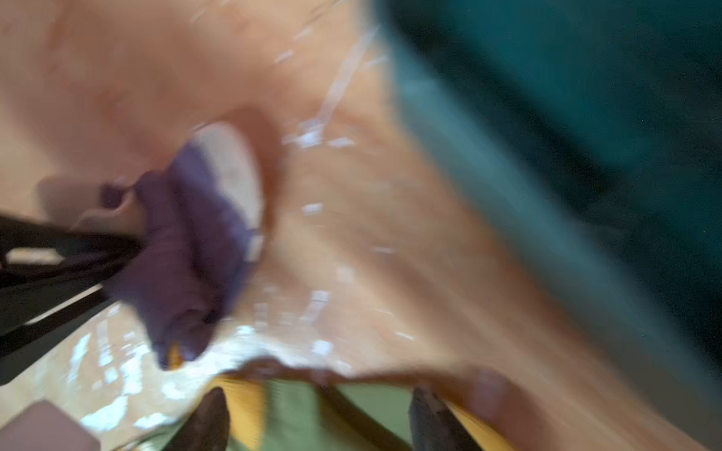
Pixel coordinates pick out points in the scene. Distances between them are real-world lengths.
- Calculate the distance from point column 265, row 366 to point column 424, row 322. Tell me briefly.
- Approximately 10.1 centimeters.
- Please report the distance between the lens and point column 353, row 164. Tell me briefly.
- Somewhere near 19.3 centimeters.
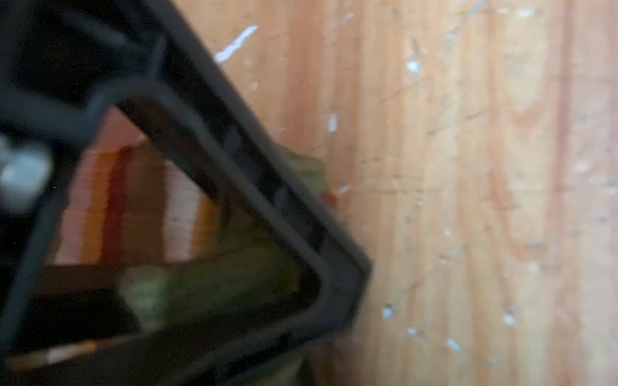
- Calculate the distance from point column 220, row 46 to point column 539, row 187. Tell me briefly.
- Approximately 8.5 centimeters.
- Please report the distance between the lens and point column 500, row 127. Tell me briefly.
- Somewhere near 9.1 centimeters.
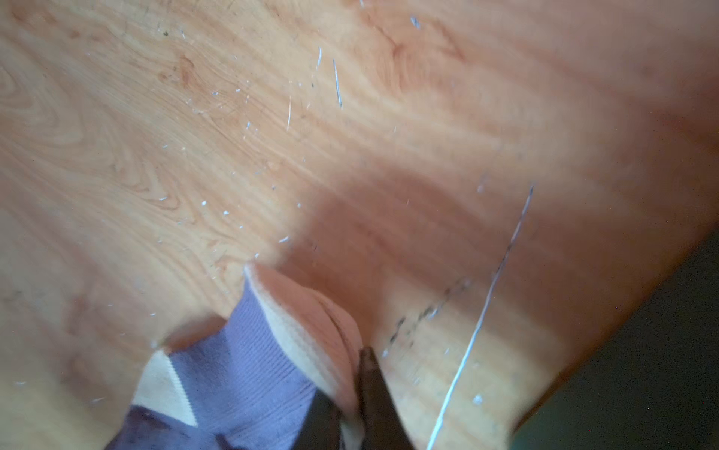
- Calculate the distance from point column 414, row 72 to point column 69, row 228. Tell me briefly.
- Approximately 27.7 centimeters.
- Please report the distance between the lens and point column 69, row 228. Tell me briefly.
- Somewhere near 19.3 centimeters.
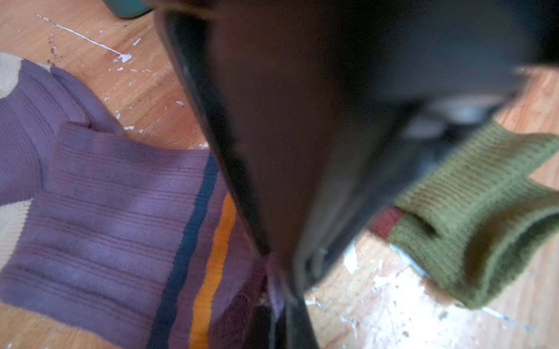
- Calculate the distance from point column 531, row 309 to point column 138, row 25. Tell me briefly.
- Approximately 34.3 centimeters.
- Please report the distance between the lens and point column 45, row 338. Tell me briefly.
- Somewhere near 11.3 centimeters.
